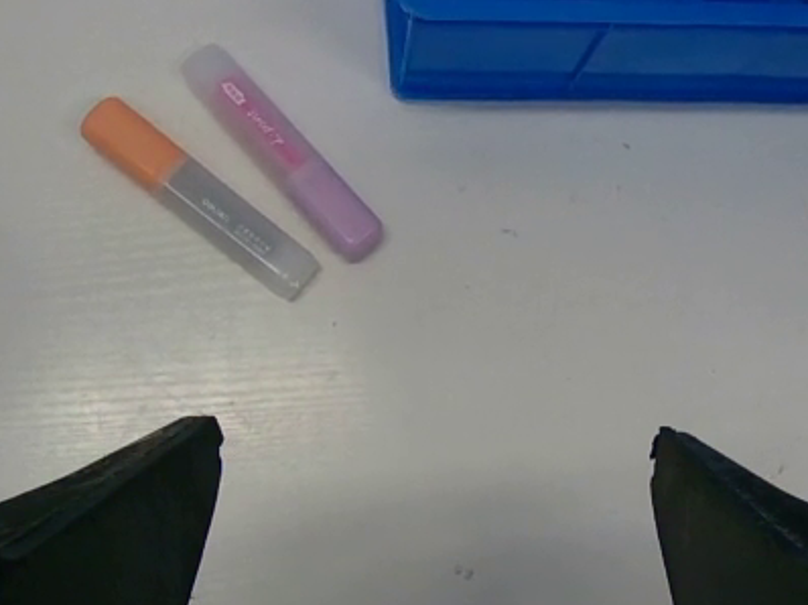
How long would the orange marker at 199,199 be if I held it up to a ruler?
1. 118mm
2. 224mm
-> 1.
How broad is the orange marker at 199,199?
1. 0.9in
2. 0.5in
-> 1.
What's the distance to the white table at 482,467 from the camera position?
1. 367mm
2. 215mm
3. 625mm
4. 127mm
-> 1.
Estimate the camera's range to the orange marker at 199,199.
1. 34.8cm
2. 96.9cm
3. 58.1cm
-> 1.
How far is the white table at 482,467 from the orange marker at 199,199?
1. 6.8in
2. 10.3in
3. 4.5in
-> 1.
